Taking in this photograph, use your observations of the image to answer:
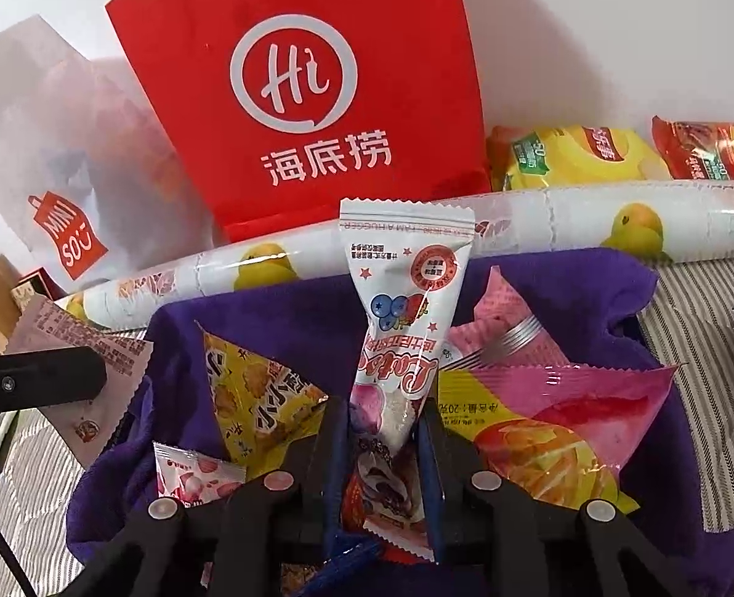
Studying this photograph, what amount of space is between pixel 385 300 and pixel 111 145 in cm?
29.1

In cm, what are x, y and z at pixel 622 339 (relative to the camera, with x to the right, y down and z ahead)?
(12.7, 2.0, 15.7)

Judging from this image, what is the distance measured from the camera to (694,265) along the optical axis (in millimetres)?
212

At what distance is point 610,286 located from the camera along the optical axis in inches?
6.99

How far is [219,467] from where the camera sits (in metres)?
0.18

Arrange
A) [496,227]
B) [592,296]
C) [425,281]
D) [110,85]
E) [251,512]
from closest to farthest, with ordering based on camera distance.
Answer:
[251,512] → [425,281] → [592,296] → [496,227] → [110,85]

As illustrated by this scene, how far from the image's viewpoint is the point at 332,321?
247 millimetres

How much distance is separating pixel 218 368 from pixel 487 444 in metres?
0.14

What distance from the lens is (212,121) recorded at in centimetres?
23.4

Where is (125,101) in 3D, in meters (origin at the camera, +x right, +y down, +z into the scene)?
(-0.222, -0.181, 0.261)

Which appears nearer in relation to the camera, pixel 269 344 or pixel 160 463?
pixel 160 463

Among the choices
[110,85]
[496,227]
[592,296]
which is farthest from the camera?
[110,85]

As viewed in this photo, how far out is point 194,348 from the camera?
270mm

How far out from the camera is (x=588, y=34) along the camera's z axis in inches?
9.66

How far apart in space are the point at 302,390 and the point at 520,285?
140mm

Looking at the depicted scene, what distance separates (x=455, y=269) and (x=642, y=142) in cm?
29.9

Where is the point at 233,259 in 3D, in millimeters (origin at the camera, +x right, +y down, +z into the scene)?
(-95, -28, 256)

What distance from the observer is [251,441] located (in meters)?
0.18

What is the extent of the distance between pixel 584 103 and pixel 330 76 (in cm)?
25.9

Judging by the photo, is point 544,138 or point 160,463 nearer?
point 160,463

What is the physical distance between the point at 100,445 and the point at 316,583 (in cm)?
10.3

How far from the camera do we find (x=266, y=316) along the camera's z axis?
25.8 cm

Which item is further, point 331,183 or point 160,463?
point 331,183
